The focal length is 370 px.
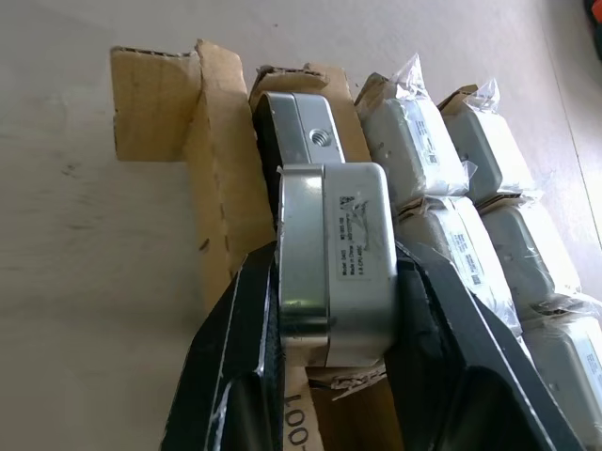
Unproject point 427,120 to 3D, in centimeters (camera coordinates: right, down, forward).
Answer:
(4.9, -3.9, 14.0)

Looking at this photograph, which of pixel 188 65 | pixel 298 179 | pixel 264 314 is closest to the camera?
pixel 264 314

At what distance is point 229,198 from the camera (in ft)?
0.359

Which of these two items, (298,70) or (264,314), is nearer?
(264,314)

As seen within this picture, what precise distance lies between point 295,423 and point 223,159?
76mm

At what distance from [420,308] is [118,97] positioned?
4.08 inches

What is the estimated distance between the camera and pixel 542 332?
0.134 m

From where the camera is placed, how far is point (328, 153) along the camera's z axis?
11.8cm

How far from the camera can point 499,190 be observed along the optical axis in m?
0.149

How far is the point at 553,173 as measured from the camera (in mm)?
245

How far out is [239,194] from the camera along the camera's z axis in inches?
4.38

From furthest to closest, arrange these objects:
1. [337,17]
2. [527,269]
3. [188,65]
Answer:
[337,17] → [527,269] → [188,65]

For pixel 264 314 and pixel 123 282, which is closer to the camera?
pixel 264 314

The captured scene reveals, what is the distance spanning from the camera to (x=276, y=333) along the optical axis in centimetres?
6.9

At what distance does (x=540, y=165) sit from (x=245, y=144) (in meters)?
0.215

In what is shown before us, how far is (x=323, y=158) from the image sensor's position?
0.116m

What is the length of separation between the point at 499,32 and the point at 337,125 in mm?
232

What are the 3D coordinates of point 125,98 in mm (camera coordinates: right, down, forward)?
(-52, -39, 113)

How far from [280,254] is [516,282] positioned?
11.0 cm

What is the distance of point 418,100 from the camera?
141mm

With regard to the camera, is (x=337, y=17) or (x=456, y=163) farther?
(x=337, y=17)

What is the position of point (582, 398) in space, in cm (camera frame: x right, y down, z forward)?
(9.8, 6.0, 12.6)
